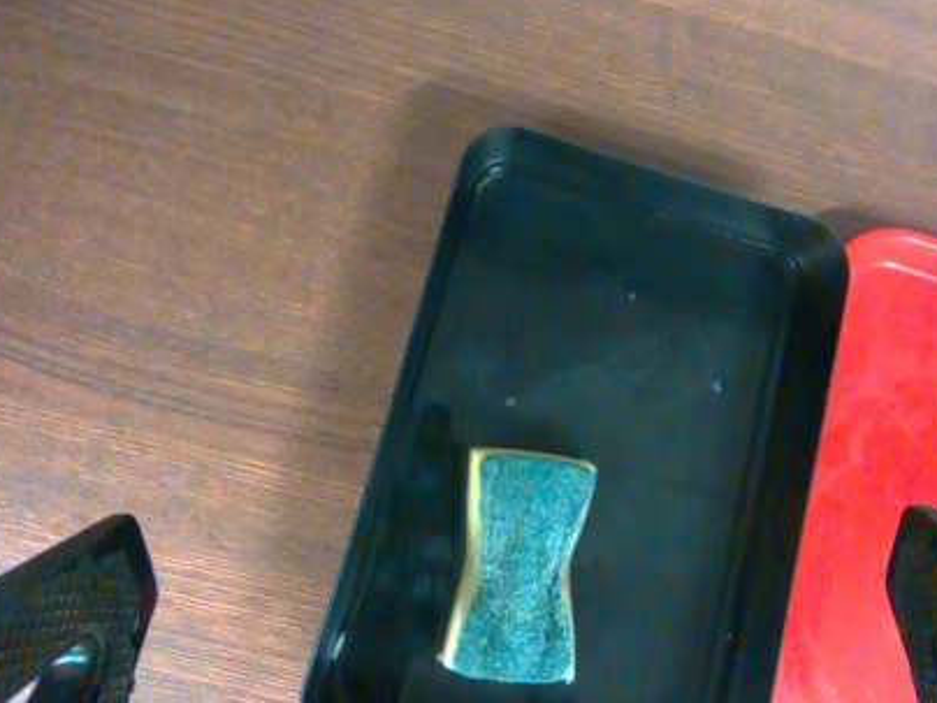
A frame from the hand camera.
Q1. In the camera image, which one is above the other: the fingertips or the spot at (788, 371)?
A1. the spot at (788, 371)

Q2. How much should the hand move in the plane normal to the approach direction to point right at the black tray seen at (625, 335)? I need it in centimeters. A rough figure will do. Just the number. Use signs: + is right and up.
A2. [5, -11]

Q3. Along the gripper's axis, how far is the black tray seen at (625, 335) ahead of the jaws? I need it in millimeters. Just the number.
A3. 249

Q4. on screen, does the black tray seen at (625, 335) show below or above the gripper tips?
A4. above

